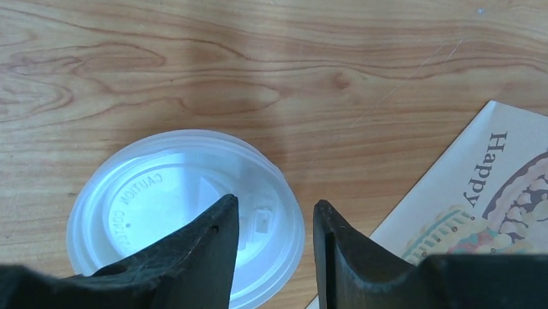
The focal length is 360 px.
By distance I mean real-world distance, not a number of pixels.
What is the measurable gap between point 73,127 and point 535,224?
0.663 feet

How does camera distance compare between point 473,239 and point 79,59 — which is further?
point 473,239

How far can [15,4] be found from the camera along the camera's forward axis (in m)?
0.126

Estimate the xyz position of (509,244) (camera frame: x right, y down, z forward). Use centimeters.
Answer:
(10.8, 4.1, 15.9)

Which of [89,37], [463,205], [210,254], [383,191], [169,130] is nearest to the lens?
[210,254]

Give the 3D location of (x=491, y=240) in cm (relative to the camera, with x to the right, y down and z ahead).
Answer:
(10.4, 4.1, 16.5)

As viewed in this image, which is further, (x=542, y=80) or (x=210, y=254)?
(x=542, y=80)

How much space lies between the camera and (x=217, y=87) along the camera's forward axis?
0.157m

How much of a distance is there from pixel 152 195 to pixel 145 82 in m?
0.046

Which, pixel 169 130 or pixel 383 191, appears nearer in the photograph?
pixel 169 130

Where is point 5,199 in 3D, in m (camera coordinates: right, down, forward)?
(-0.110, 0.018, 0.150)

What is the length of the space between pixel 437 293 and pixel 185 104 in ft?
0.457

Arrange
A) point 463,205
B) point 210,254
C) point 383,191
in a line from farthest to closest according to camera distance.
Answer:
point 383,191
point 463,205
point 210,254

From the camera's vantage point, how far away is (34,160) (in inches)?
5.80

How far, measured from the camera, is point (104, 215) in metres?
0.147

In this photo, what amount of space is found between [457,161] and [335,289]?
16.4 centimetres

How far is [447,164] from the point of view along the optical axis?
206mm

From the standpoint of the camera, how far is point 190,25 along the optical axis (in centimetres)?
14.4

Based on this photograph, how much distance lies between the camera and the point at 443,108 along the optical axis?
19.6cm

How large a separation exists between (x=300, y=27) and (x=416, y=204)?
0.402 ft

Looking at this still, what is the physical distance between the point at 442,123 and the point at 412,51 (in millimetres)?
49

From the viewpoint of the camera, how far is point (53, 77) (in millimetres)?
138

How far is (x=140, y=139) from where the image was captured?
15.6cm
